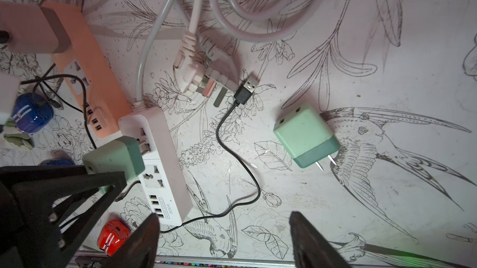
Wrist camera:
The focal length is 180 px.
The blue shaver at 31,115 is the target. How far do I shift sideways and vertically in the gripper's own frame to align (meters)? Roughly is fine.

Go 0.32 meters left and 0.03 meters down.

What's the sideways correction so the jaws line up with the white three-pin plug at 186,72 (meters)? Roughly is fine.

Roughly 0.04 meters left.

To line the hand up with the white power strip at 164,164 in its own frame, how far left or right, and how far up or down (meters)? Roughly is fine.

Shift 0.08 meters left and 0.06 meters down.

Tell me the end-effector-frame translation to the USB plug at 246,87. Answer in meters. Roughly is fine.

The TCP reaches the USB plug at 246,87 after a tool-frame translation of 0.02 meters right, 0.03 meters up and 0.12 meters forward.

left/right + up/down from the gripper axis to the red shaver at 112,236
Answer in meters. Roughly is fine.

Move the gripper 0.21 meters left and 0.24 meters down.

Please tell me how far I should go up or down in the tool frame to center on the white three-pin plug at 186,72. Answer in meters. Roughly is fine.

It's 0.05 meters up in the gripper's frame.

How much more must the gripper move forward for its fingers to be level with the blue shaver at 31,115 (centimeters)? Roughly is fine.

20 centimeters or so.

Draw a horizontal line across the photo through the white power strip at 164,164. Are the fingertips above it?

No.

